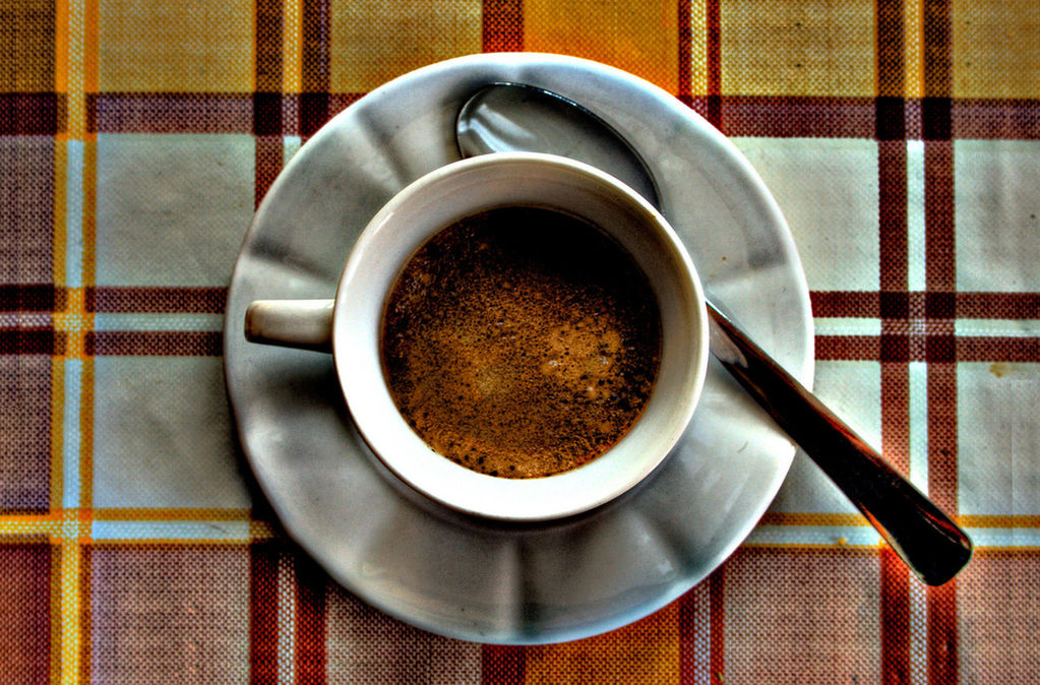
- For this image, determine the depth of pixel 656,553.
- about 0.183 m
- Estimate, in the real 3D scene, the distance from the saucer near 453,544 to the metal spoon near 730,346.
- about 0.070 m
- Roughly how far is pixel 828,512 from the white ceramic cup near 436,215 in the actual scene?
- about 0.110 m
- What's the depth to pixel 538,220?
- about 0.187 m
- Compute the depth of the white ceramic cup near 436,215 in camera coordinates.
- about 0.181 m
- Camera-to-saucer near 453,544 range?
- about 0.183 m
